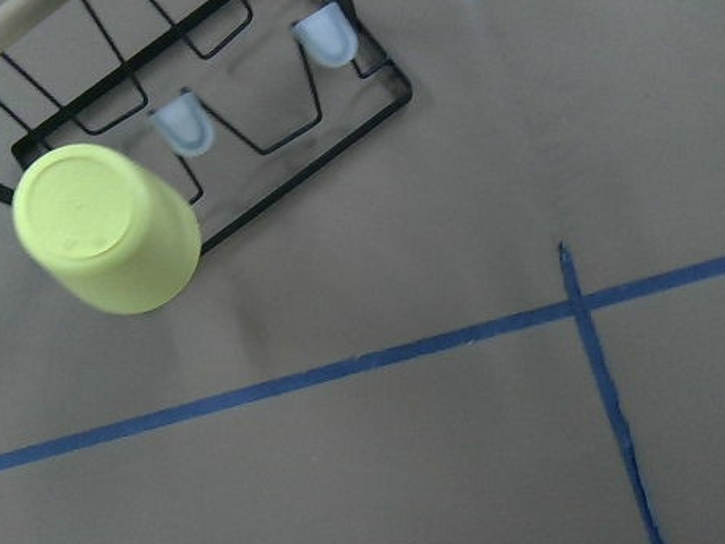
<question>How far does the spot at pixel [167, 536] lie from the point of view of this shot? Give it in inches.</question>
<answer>Roughly 16.9 in from the viewpoint.</answer>
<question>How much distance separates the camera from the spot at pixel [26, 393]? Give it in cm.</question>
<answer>The depth is 45.1 cm.</answer>
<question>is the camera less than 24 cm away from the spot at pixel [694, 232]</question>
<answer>No</answer>
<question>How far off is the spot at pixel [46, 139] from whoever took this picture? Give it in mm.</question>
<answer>479 mm.</answer>
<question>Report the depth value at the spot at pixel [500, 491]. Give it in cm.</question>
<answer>Maybe 41.7 cm.</answer>
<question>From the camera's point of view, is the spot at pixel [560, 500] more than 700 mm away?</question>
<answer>No</answer>
